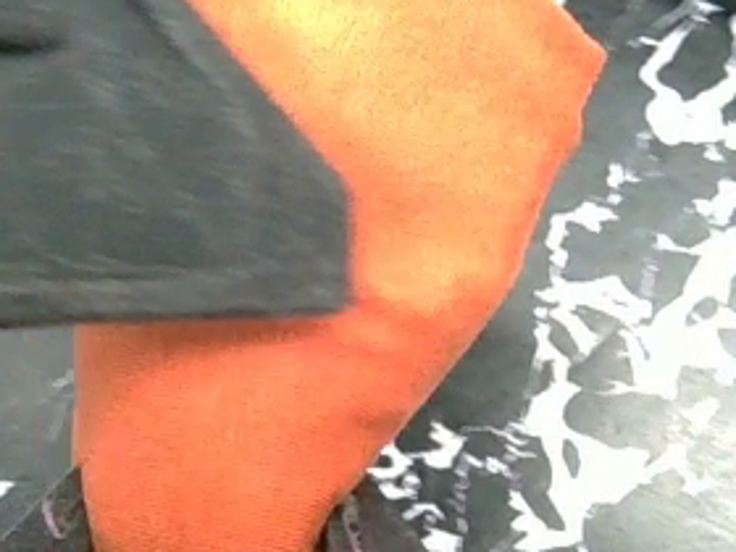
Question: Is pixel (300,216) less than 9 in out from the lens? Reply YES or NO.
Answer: YES

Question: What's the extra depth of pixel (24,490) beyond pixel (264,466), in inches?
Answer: About 6.6 in

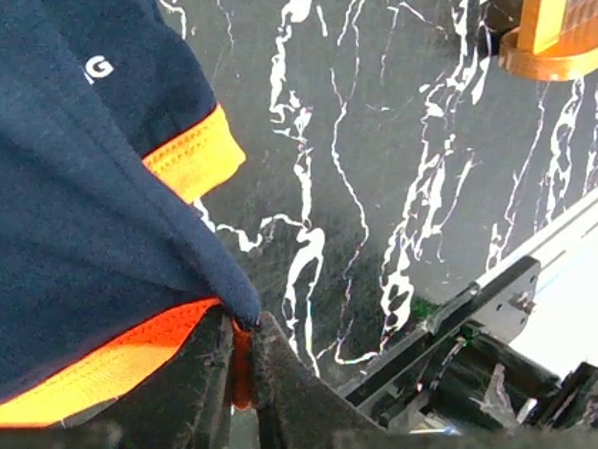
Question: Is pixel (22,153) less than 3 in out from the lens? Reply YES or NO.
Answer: NO

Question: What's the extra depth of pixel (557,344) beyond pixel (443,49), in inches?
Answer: About 12.2 in

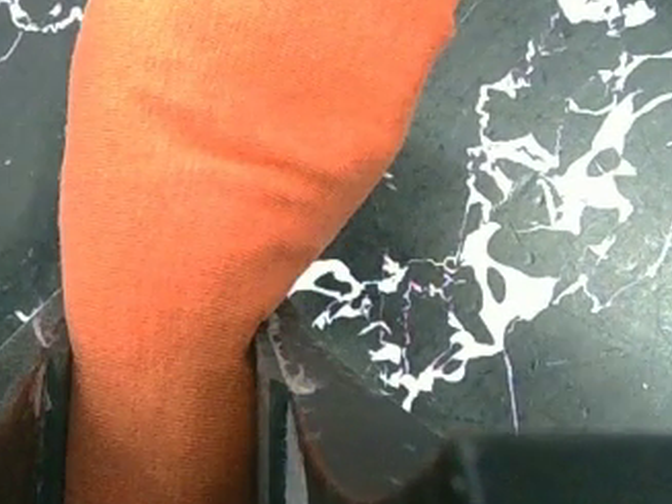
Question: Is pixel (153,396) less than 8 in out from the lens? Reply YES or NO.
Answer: YES

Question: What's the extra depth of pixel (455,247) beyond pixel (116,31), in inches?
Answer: About 5.7 in

